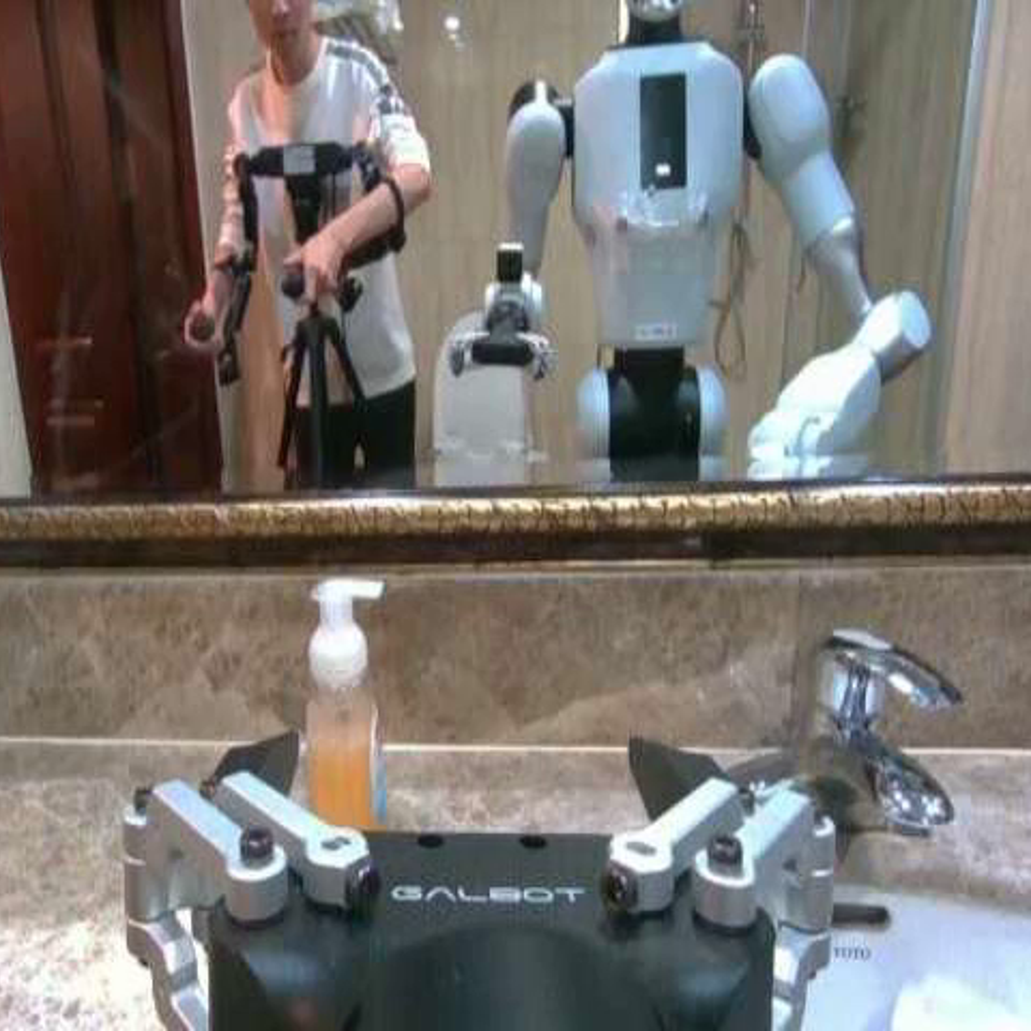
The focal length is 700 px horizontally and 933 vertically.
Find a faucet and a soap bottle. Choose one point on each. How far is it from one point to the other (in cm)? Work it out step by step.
Faucet: at (866, 785), depth ≈ 46.5 cm
Soap bottle: at (342, 709), depth ≈ 50.1 cm
Difference in the image plane ≈ 35.7 cm
Depth difference = 50.1 - 46.5 = 3.6 cm
Straight-line distance = sqrt(difference in the image plane^2 + depth difference^2) = sqrt(35.7^2 + 3.6^2) = 35.9 cm
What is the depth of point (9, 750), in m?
0.642
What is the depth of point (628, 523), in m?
0.537
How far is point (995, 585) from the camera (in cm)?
55.1
